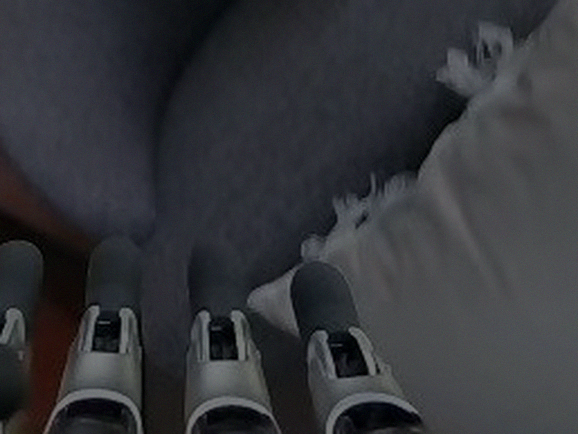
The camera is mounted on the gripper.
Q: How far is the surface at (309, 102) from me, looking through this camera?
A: 31.7 inches
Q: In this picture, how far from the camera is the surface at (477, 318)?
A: 26.0 inches
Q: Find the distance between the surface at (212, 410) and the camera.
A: 4.5 inches
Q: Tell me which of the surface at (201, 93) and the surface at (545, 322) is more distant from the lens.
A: The surface at (201, 93)
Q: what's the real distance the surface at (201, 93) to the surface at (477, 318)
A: 22.1 inches
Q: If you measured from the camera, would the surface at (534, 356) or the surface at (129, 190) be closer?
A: The surface at (534, 356)
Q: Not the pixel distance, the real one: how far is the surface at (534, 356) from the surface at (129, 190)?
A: 21.1 inches
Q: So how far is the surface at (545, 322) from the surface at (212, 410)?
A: 23.1 inches
